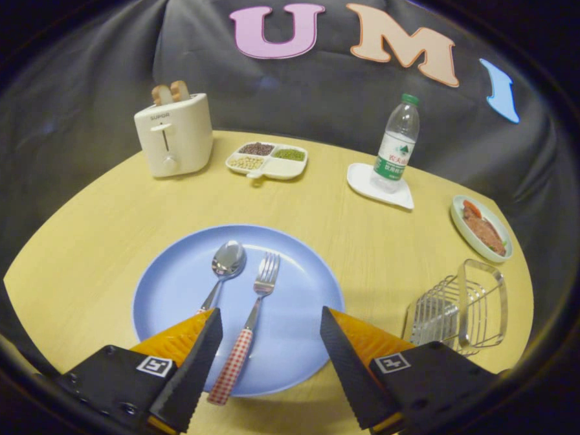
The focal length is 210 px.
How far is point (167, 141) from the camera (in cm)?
33.0
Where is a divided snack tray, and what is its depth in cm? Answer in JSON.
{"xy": [267, 159], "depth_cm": 42.7}
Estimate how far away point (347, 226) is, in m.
0.31
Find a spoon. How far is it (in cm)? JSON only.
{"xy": [223, 268], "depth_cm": 22.8}
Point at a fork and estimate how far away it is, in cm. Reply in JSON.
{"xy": [248, 327], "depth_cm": 17.9}
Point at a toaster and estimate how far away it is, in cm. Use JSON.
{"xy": [174, 135], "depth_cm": 32.5}
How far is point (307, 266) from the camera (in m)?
0.23
